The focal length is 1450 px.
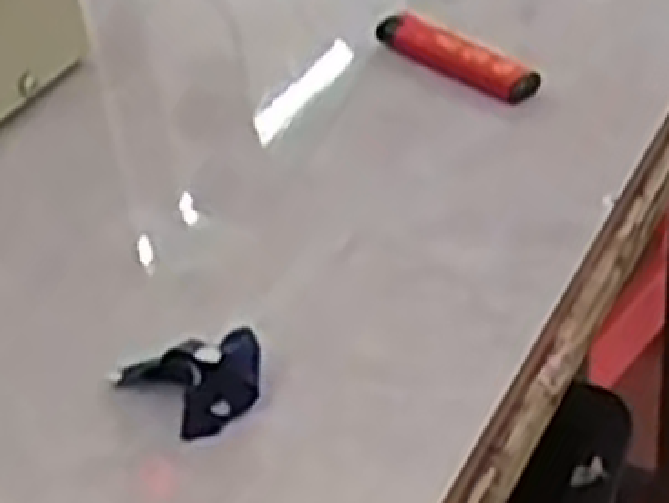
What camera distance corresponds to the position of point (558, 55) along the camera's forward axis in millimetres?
606

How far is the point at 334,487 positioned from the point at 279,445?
0.03 meters

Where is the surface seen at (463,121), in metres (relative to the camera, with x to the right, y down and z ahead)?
(0.051, -0.051, 0.568)

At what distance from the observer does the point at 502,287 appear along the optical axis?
48.3cm

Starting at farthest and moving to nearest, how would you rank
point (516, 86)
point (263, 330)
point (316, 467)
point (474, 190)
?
1. point (516, 86)
2. point (474, 190)
3. point (263, 330)
4. point (316, 467)

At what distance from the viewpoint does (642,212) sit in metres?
0.52

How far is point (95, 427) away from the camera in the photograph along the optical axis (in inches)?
17.68

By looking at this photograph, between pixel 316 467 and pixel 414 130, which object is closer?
pixel 316 467

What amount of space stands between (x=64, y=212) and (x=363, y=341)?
14.6cm

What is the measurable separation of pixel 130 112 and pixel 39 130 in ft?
0.12

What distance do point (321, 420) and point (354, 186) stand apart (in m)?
0.12

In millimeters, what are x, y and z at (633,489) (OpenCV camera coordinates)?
(258, 206, 1242)

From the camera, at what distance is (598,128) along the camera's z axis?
22.05 inches

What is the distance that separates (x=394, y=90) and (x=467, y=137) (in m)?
0.04

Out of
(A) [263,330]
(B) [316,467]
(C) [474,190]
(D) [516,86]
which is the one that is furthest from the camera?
(D) [516,86]

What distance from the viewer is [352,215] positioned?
20.35 inches

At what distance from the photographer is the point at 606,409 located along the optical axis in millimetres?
667

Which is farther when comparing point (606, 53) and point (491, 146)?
point (606, 53)

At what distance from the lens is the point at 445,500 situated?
41.4 centimetres

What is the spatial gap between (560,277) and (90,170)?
198mm

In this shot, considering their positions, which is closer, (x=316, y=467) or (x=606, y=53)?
(x=316, y=467)

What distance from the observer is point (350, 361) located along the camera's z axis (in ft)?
1.52

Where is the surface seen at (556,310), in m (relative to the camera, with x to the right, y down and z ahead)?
(0.073, 0.020, 0.475)
